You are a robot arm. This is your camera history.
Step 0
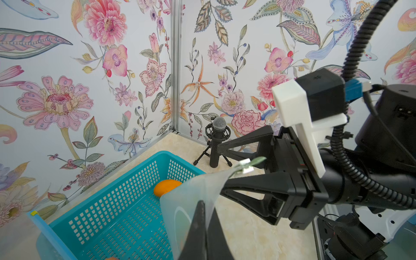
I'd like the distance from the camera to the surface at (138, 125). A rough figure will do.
Approximately 0.66 m

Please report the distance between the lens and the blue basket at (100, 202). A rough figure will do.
Approximately 0.38 m

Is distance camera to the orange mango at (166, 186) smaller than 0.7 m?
Yes

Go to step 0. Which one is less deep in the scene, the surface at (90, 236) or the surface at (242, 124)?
The surface at (90, 236)

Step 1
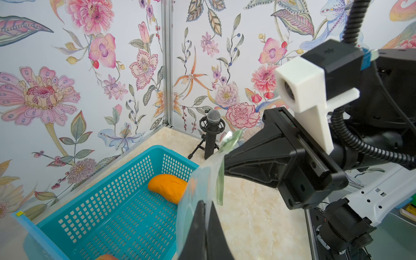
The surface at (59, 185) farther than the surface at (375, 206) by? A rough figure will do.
Approximately 0.11 m

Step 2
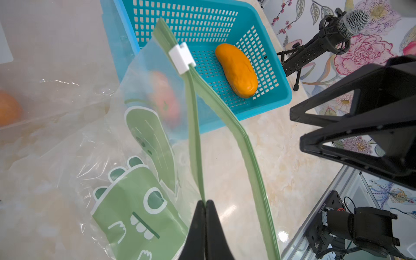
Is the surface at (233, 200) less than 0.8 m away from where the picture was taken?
Yes

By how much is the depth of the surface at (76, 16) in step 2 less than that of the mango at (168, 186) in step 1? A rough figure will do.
0.15 m

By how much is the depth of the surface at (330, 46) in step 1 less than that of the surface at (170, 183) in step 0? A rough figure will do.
0.38 m

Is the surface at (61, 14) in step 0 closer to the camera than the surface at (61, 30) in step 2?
No

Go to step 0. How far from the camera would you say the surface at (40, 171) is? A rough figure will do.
Approximately 0.38 m

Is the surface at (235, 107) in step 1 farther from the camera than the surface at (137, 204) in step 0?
Yes

